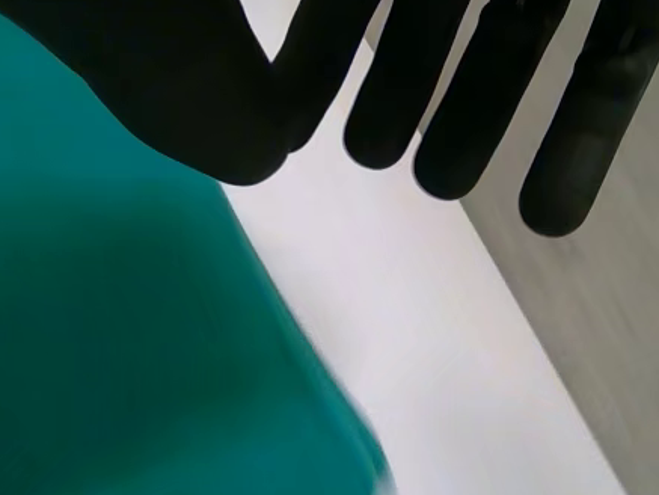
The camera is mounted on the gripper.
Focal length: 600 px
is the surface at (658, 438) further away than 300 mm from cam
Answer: Yes.
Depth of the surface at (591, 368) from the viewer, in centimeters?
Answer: 58.0
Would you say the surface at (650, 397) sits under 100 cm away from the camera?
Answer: Yes.
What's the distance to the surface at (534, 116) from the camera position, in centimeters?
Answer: 59.1
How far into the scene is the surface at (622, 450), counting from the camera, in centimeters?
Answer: 57.0
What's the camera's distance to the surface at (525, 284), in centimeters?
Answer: 60.9
